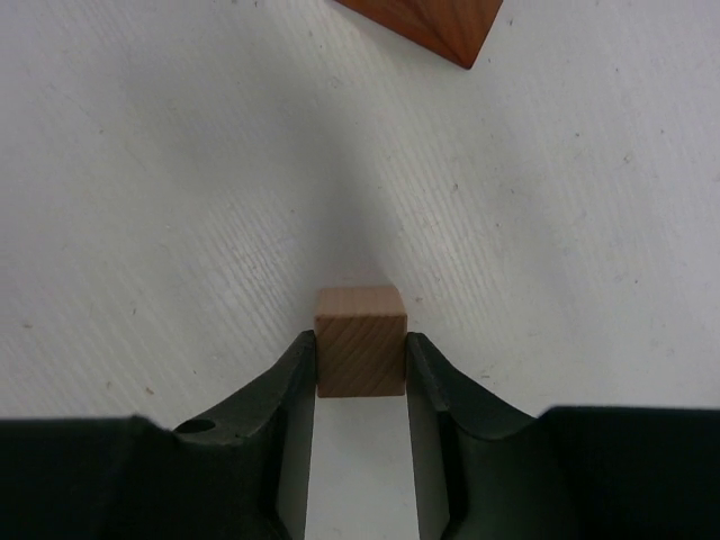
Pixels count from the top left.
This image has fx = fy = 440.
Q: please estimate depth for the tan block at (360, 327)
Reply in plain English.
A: 13.9 cm, roughly.
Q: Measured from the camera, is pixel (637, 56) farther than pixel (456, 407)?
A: Yep.
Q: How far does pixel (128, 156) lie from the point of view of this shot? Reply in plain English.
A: It's 16.0 cm away.
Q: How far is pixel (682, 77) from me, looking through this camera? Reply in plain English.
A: 16.2 cm.
